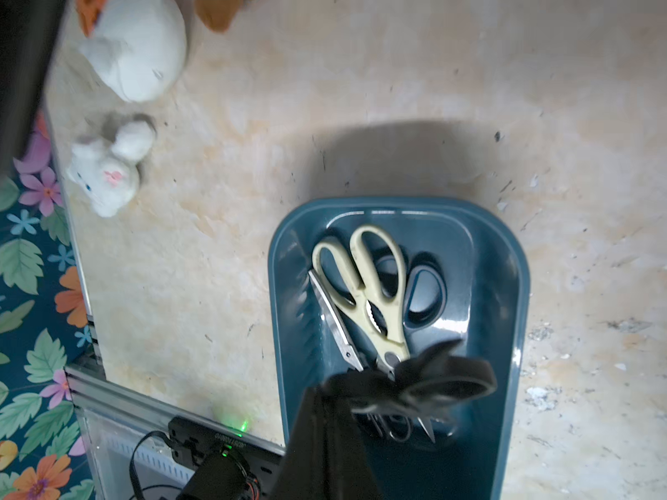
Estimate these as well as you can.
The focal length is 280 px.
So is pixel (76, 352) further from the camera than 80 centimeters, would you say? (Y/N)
N

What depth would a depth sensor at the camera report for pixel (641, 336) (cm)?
Around 21.1 centimeters

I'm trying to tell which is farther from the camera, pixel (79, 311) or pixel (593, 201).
Pixel (79, 311)

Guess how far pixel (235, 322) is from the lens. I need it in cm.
Around 30.5 centimeters

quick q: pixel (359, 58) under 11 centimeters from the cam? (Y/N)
N

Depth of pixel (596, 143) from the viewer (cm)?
Around 19.0 centimeters

